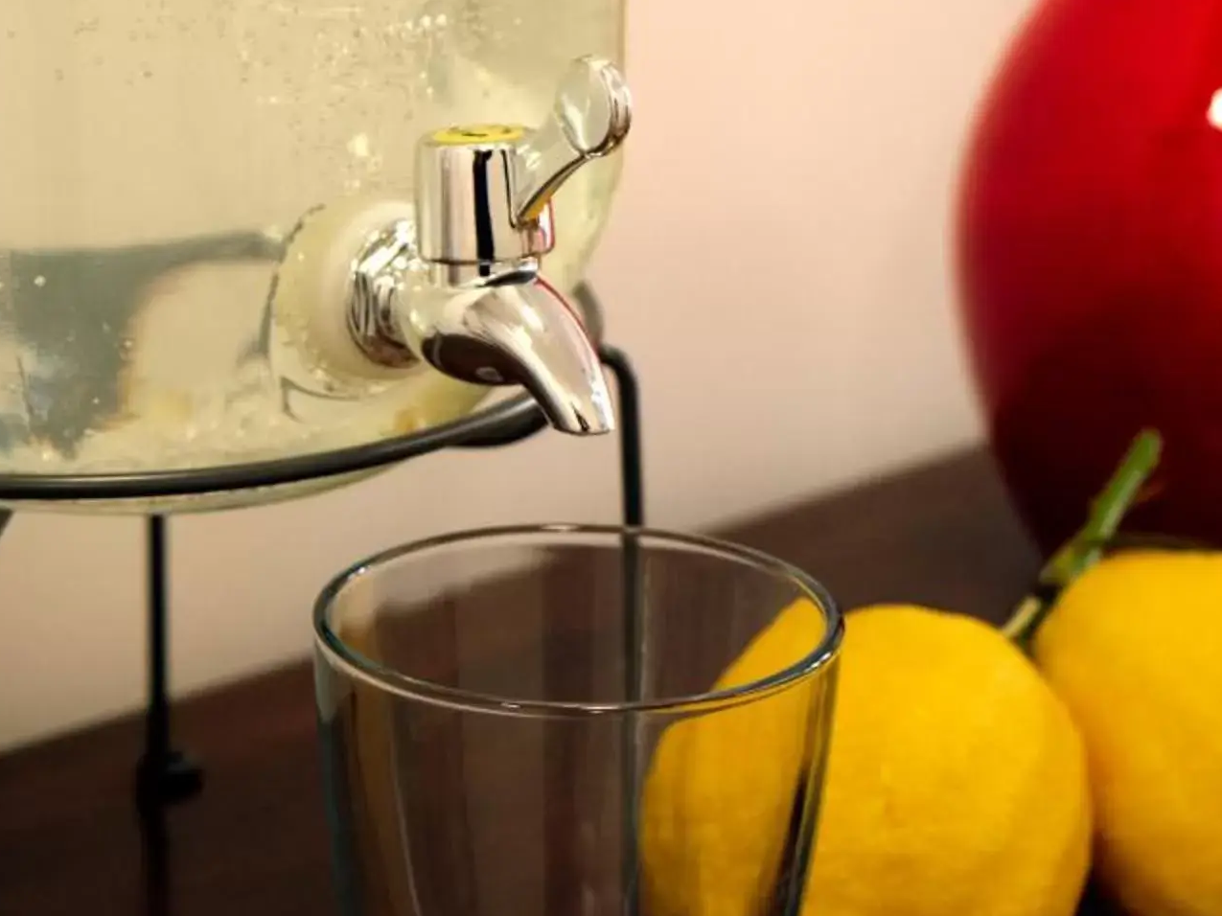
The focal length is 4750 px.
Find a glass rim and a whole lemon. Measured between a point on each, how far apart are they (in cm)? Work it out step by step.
Glass rim: at (550, 701), depth ≈ 82.7 cm
Whole lemon: at (884, 839), depth ≈ 85.7 cm
Gap across the image ≈ 6.7 cm
Depth gap = 85.7 − 82.7 = 3.0 cm
Straight-line distance = √(gap across the image² + depth gap²) = √(6.7² + 3.0²) = 7.3 cm
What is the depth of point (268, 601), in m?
1.09
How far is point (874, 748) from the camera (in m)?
0.86
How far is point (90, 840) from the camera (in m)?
0.98
